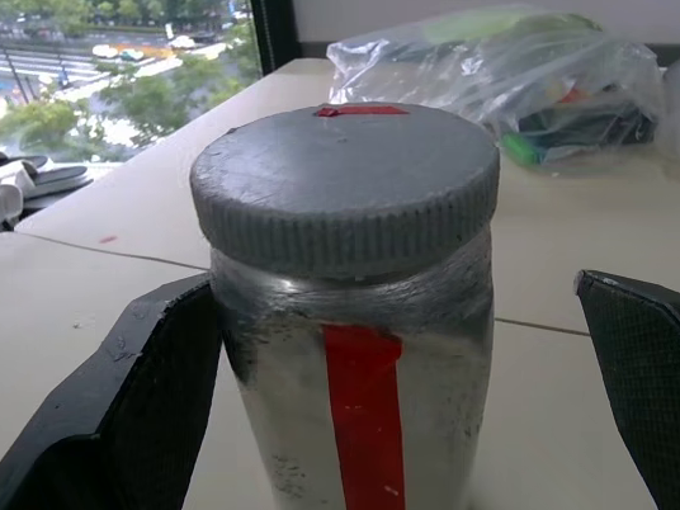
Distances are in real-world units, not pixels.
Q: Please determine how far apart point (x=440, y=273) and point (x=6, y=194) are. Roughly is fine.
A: 71 centimetres.
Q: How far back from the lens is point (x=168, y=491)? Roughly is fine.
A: 7 centimetres.
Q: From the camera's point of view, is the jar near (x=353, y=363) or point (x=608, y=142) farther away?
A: Point (x=608, y=142).
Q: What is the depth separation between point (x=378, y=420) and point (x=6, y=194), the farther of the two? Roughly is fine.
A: 55 centimetres.
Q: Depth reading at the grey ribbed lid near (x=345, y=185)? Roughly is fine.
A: 7 centimetres.
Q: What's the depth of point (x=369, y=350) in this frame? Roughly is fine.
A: 7 centimetres.
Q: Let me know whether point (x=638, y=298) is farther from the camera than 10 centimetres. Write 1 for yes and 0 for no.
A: 0
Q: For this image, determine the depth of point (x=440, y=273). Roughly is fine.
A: 7 centimetres.
